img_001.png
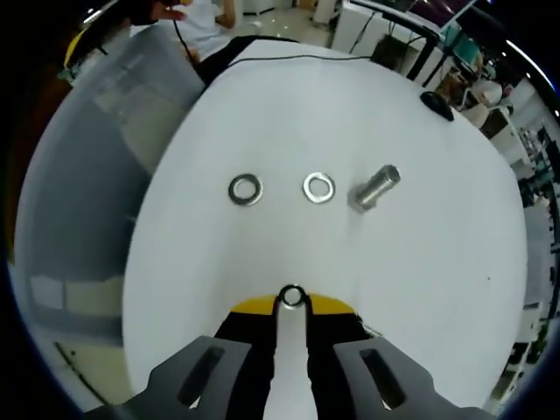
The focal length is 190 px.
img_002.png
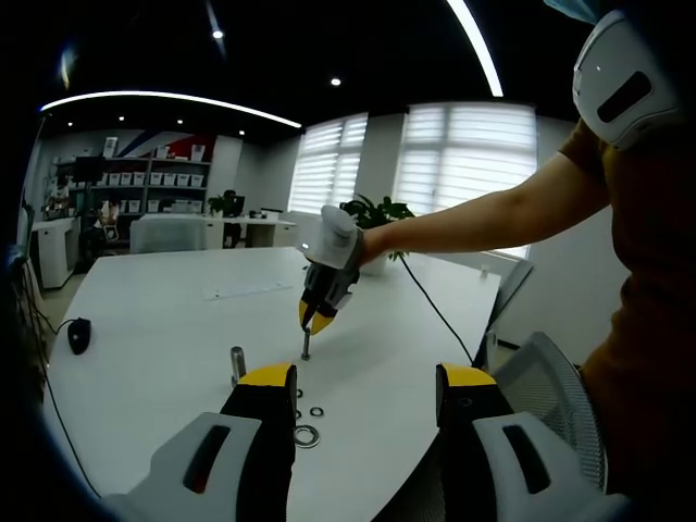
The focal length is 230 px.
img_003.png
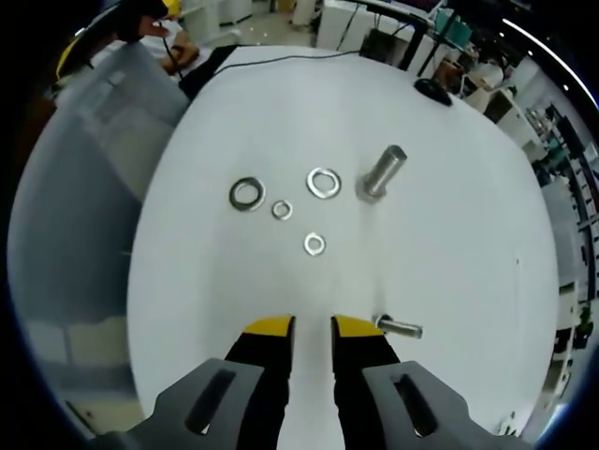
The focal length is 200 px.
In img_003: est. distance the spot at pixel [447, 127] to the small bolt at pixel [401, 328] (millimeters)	376
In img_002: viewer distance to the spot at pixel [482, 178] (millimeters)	2077
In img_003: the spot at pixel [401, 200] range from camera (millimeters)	202
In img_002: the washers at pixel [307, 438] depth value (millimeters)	216
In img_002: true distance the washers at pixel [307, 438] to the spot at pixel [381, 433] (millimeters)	96
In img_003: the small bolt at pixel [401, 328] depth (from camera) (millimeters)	121
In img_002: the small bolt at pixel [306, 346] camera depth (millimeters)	380
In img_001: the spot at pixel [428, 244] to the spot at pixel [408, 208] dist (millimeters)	56
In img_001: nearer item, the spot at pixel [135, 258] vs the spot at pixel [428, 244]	spot at pixel [135, 258]
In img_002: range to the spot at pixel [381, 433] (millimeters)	245
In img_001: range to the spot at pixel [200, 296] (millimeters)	155
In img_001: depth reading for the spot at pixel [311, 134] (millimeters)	214
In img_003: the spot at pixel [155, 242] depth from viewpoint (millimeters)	158
